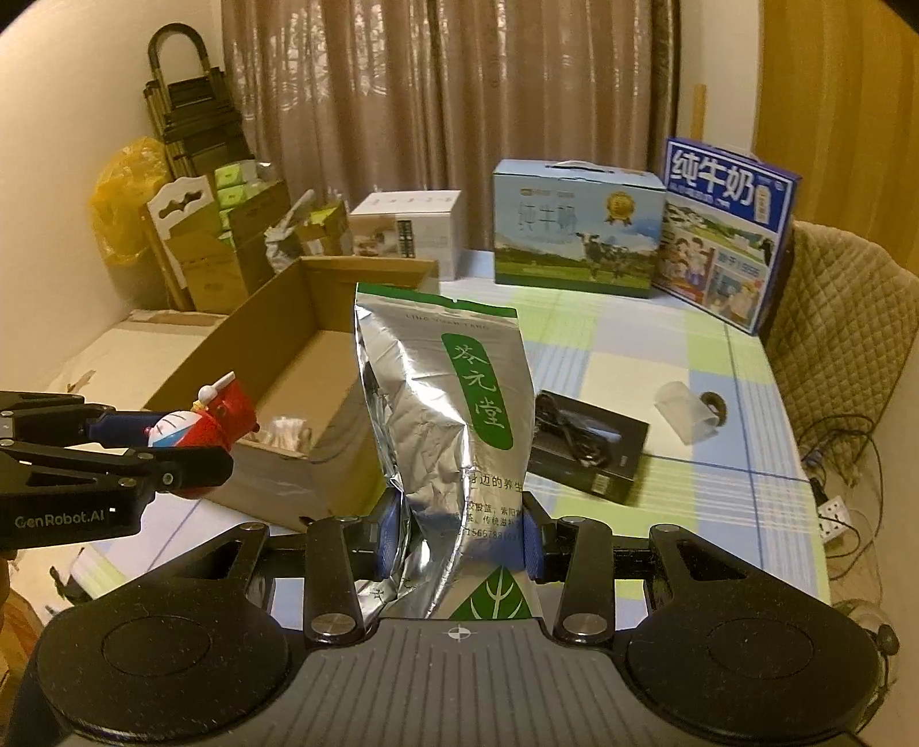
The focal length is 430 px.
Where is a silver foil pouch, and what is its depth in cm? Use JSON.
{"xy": [445, 372], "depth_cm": 13.7}
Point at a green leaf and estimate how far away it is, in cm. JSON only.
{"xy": [499, 597], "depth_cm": 11.3}
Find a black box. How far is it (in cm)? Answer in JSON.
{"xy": [585, 447], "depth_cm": 40.3}
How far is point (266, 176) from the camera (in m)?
1.326
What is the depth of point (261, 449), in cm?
29.9
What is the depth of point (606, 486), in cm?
39.4
